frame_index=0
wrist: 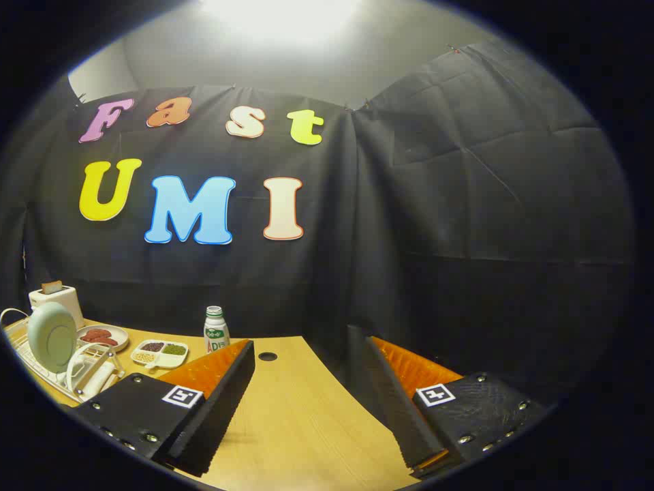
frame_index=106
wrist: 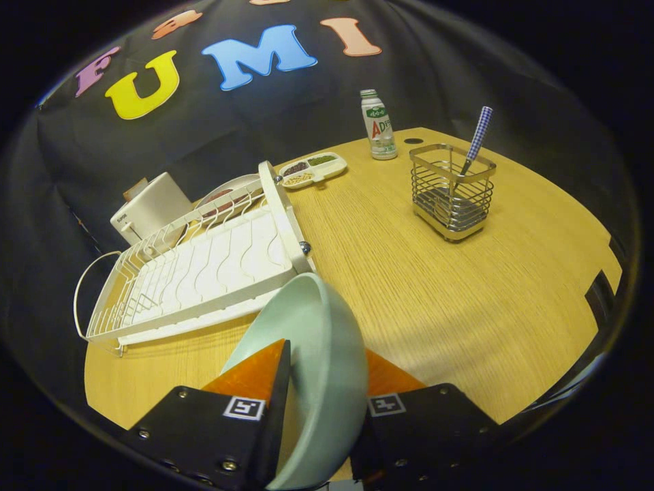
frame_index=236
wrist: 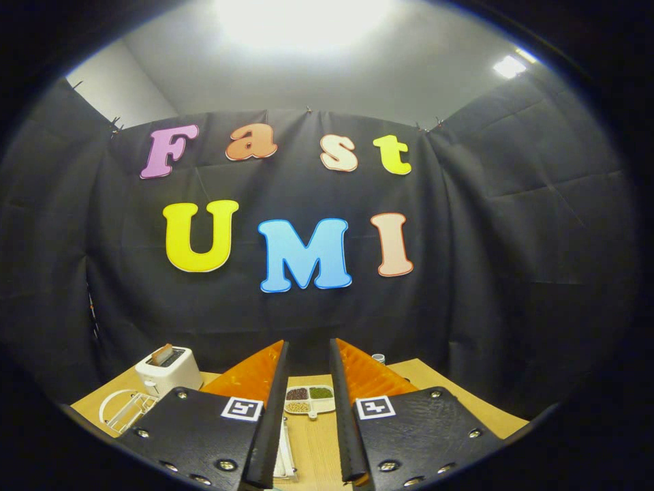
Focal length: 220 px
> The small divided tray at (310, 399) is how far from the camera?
about 0.475 metres
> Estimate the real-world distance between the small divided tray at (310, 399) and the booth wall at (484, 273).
about 0.867 metres
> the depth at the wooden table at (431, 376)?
about 0.554 metres
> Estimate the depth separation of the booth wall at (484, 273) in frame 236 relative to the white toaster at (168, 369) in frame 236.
about 0.424 metres
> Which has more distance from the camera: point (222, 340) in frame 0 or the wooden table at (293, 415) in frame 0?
point (222, 340) in frame 0
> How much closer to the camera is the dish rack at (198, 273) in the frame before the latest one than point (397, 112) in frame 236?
0.838 metres
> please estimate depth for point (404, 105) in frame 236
about 1.120 metres
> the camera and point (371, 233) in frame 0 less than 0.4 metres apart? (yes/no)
no
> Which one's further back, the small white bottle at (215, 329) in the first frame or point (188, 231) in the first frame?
point (188, 231) in the first frame
